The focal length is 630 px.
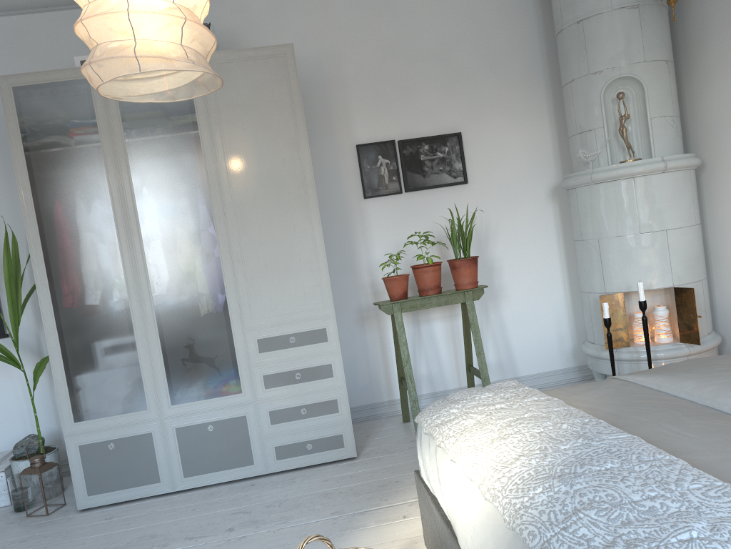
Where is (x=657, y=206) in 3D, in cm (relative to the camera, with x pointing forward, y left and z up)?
(347, -160, 43)

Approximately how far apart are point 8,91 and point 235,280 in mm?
1402

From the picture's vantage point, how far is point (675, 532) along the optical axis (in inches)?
39.5

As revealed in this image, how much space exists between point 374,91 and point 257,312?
168 cm

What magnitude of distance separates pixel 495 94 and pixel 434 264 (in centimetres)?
133

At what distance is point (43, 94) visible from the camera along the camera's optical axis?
6.14 m

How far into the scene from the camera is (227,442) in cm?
327

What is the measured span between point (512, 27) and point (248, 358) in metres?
2.71

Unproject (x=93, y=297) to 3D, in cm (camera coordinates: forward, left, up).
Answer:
(561, 241, -10)

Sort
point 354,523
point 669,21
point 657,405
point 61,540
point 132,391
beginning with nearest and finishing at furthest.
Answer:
point 657,405, point 354,523, point 61,540, point 669,21, point 132,391

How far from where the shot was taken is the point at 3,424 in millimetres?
3826

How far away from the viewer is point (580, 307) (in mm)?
4263

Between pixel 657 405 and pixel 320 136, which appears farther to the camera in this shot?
pixel 320 136

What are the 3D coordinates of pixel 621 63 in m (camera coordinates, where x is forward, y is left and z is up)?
(3.49, -1.41, 1.23)

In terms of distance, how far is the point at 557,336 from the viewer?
425 centimetres

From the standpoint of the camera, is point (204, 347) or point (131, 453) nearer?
point (131, 453)

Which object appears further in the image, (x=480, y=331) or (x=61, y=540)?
(x=480, y=331)

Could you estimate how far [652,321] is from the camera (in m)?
3.75

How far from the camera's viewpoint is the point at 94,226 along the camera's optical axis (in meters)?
5.74

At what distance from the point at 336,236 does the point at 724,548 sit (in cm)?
325

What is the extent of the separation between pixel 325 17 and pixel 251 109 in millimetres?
1135

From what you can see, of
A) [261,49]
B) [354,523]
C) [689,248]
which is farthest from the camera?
[689,248]

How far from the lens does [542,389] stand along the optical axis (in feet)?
13.7
